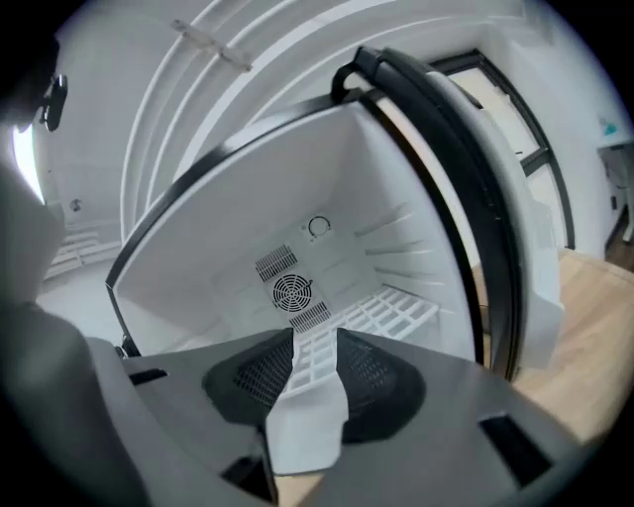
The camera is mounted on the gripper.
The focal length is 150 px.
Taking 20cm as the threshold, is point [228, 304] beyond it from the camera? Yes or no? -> Yes.
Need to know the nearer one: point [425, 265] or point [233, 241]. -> point [425, 265]
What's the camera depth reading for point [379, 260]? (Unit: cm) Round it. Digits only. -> 25
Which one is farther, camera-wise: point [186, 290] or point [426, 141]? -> point [186, 290]
